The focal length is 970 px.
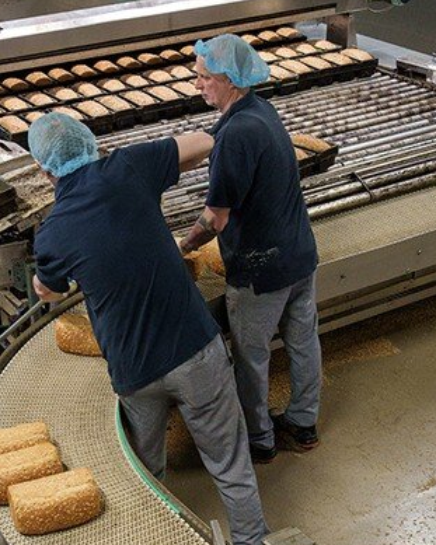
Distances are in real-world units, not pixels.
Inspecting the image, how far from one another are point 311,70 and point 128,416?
274cm

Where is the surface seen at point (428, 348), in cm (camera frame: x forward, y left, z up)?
(482, -102, -38)

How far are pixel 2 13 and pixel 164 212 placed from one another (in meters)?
0.97

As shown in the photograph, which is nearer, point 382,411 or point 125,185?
point 125,185

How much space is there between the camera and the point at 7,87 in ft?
15.3

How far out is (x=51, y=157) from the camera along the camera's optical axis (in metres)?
2.75

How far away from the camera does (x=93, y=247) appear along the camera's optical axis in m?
2.70

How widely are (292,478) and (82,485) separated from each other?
171 centimetres

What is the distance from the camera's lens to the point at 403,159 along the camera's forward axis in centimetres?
452

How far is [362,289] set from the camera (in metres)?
4.46

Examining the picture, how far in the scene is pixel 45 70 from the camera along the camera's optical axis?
15.9ft

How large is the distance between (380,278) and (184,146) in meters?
1.32

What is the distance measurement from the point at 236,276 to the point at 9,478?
141cm

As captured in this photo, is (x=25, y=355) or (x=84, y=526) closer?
(x=84, y=526)

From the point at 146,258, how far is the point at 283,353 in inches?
85.3

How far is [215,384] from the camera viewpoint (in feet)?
9.65

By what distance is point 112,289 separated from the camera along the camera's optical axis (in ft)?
8.97

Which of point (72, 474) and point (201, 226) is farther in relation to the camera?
point (201, 226)

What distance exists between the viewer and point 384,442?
162 inches

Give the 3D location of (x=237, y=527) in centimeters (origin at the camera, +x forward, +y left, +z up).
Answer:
(319, -7, -85)

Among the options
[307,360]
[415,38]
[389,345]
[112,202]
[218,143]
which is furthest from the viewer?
[415,38]

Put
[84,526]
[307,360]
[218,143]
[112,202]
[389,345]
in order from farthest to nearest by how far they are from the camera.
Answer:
1. [389,345]
2. [307,360]
3. [218,143]
4. [112,202]
5. [84,526]

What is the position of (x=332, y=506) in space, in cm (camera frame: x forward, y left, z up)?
(373, -45, -90)
